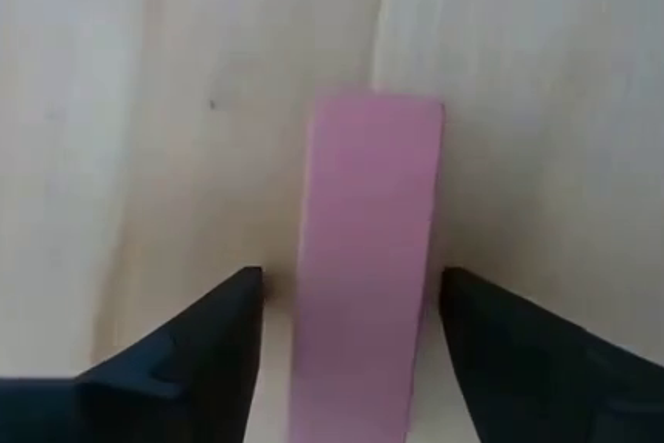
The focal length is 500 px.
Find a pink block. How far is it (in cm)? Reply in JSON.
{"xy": [374, 152], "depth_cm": 8.6}
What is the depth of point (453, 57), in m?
0.10
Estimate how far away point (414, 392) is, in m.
0.11
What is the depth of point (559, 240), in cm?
10.7
